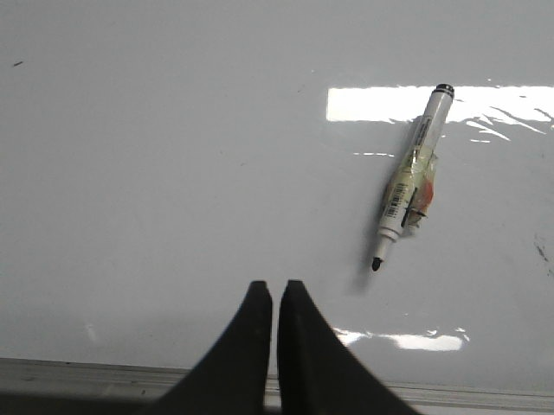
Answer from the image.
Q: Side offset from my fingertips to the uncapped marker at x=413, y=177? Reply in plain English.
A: Roughly 89 millimetres to the right for the uncapped marker at x=413, y=177.
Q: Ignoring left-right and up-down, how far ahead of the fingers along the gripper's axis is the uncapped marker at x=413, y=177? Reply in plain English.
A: 158 millimetres along the approach axis.
